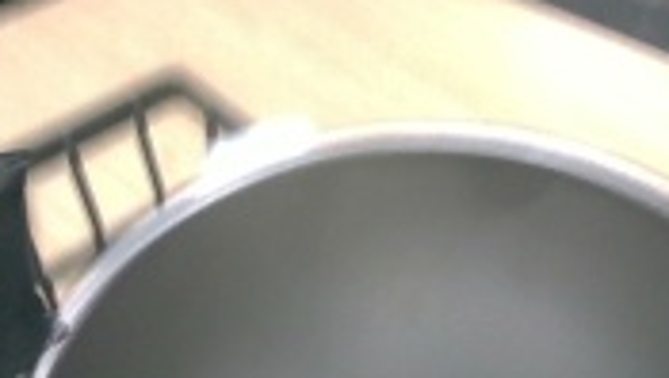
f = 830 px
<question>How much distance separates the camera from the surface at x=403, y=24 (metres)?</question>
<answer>That's 0.431 m.</answer>
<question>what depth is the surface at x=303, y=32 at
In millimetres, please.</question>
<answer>Depth: 435 mm.</answer>
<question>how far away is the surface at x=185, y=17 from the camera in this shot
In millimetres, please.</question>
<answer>I'd estimate 456 mm.</answer>
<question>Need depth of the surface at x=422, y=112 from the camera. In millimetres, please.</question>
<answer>About 374 mm.</answer>
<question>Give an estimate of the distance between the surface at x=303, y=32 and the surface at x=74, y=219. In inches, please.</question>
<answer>The distance is about 6.4 in.</answer>
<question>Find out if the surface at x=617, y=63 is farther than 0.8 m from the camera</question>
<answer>no</answer>
